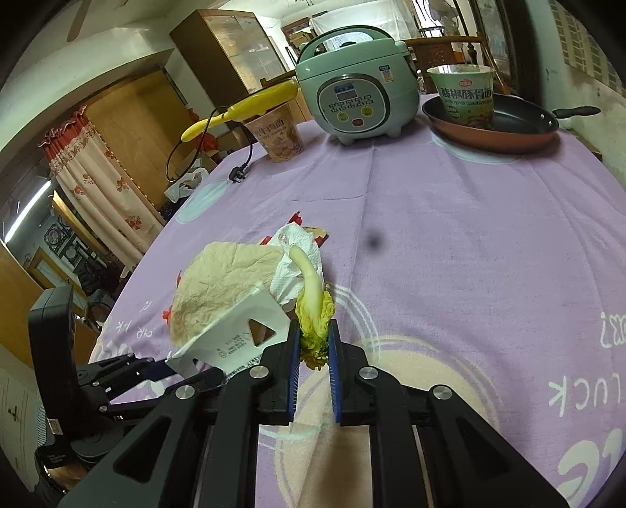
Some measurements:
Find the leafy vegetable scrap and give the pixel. (x=313, y=312)
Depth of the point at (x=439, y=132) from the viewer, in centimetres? Around 30.7 cm.
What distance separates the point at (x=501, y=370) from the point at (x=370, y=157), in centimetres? Around 33.0 cm.
